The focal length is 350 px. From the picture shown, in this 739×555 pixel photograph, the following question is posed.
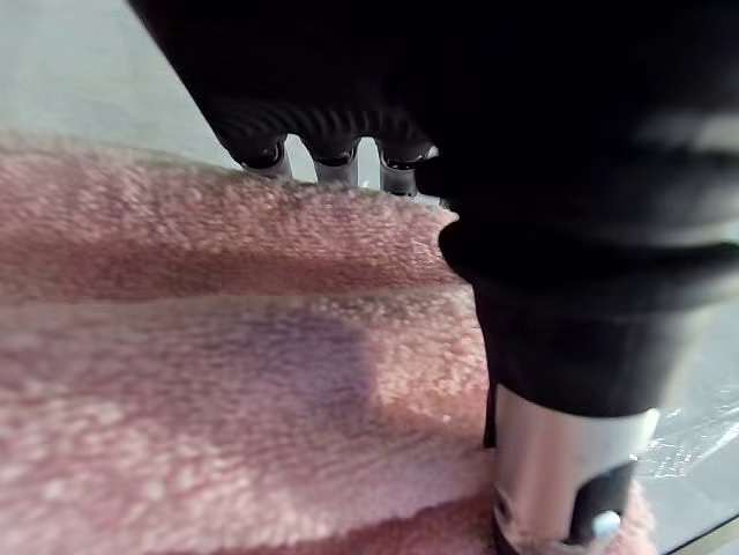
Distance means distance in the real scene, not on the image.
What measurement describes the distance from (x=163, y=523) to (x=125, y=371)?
0.039 metres

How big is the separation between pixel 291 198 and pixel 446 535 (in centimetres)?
10.5

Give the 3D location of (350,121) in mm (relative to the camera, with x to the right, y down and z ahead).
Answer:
(-7, -39, 83)

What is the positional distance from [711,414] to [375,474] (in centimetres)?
12.2

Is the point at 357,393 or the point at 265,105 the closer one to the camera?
the point at 265,105

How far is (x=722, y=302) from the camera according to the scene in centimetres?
5.1

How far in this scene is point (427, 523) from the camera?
0.304ft

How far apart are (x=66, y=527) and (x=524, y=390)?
101mm

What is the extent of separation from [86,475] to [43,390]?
0.024 m

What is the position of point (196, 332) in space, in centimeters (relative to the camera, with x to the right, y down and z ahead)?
(-5.5, 1.3, 10.5)

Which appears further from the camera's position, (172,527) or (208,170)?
(208,170)

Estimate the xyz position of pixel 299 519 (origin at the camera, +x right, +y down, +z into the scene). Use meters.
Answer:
(-0.021, 0.061, 0.092)

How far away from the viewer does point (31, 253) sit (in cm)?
10.7

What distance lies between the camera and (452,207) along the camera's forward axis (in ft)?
0.218

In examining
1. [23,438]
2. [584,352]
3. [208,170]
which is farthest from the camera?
[208,170]

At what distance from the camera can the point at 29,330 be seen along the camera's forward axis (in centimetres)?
9.5

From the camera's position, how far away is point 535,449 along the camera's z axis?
69mm

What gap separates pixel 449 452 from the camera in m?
0.101

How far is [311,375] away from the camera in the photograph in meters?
0.108

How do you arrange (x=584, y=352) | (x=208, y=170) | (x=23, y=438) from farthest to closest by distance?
(x=208, y=170) → (x=23, y=438) → (x=584, y=352)

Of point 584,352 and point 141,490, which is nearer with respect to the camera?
point 584,352

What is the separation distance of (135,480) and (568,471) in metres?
0.096

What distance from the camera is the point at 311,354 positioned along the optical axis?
0.358ft
